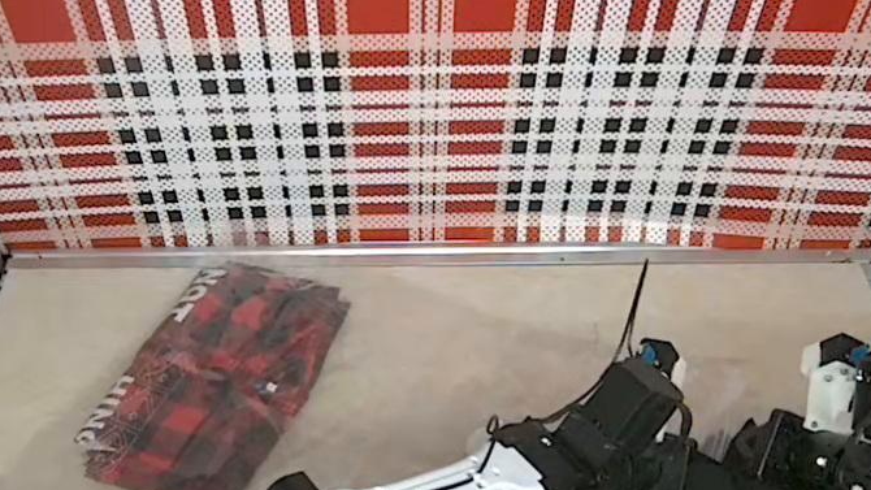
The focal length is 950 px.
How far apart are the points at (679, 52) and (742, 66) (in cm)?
7.9
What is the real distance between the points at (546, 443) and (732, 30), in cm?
58.8
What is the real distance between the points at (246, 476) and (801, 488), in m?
0.544
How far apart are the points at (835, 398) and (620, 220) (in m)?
0.494
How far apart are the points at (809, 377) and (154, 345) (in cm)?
70.5
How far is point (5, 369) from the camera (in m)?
1.139
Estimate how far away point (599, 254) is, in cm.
132.2
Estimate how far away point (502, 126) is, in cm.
115.3
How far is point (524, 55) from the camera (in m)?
1.071
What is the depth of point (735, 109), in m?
1.131
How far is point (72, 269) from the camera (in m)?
1.256
